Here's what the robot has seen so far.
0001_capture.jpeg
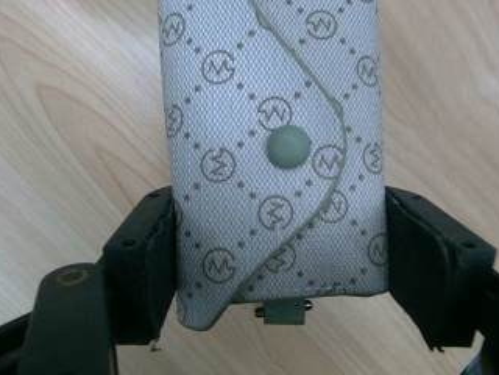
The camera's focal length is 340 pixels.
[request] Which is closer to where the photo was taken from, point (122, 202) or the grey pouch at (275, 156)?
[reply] The grey pouch at (275, 156)
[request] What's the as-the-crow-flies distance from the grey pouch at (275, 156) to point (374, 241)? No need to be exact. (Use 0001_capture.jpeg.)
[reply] 3 cm
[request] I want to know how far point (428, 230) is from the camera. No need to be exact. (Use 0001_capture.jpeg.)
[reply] 7 cm
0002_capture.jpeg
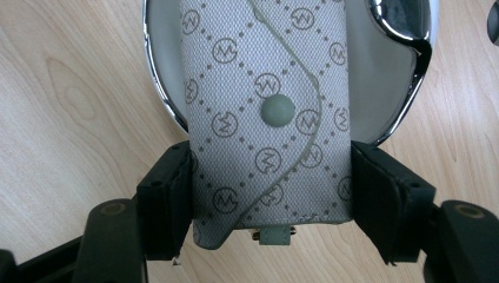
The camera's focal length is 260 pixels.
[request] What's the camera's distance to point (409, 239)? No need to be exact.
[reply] 7 cm
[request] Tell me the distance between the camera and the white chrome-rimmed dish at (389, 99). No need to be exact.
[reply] 12 cm
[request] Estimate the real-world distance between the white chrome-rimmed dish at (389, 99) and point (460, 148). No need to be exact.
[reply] 23 cm
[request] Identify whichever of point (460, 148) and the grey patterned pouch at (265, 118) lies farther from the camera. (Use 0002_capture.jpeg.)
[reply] Point (460, 148)
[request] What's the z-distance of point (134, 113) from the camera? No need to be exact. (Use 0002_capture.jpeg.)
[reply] 18 cm
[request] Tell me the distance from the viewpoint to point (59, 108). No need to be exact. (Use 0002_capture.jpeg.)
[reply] 17 cm
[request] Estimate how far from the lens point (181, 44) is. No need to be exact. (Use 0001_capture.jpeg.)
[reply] 8 cm
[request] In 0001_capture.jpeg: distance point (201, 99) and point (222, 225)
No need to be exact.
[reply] 3 cm
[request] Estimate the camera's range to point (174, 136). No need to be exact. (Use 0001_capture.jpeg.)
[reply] 9 cm
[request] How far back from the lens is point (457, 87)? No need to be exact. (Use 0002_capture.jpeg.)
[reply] 26 cm
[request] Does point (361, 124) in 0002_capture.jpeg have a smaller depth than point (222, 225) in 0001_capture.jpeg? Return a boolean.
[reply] False
